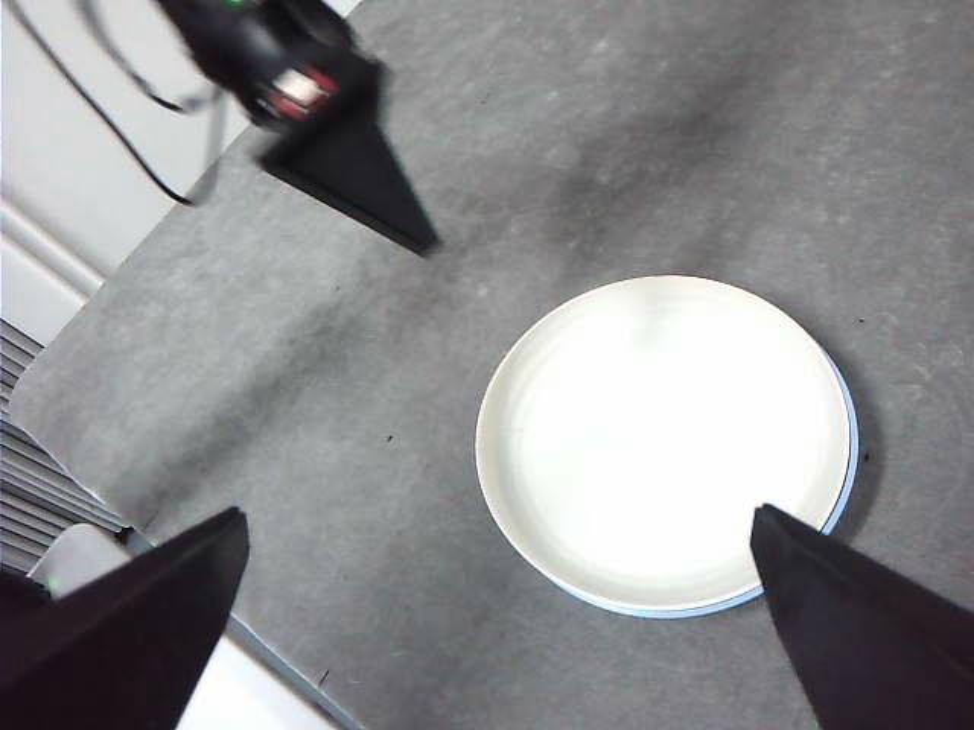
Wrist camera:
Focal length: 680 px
What direction, left or right, puts the gripper in line with the white plate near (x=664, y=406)? Return JSON. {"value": "right"}
The white plate: how far in front of the fingers, along the direction the hand points in m? Roughly is fine. Return JSON. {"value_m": 0.27}
